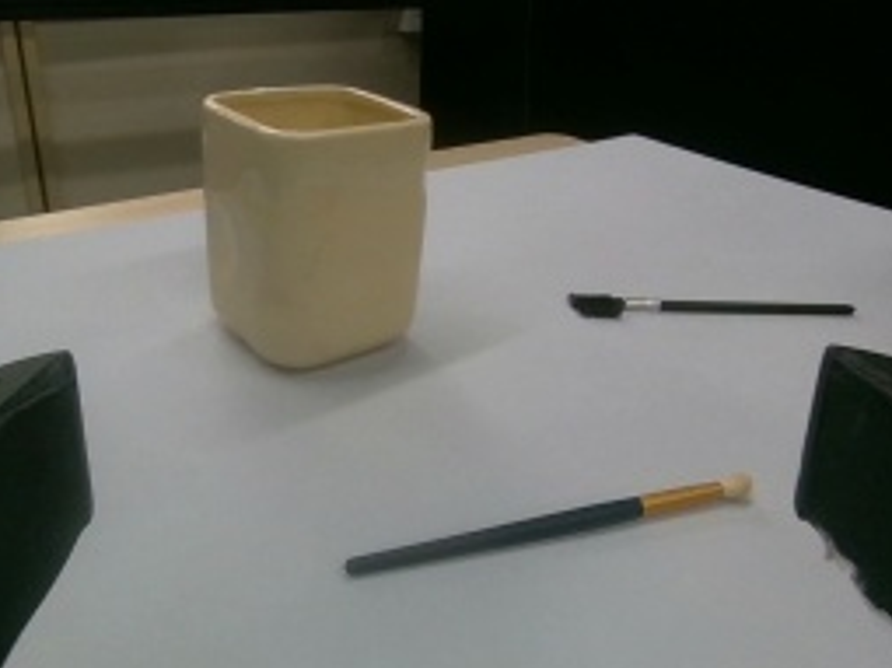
**What distance separates the cream square cup at 313,148 from the camera?**
Estimated at 29.0cm.

**Before I do anything, I need to know how wide the cream square cup at 313,148 is.**
Just about 9.6cm.

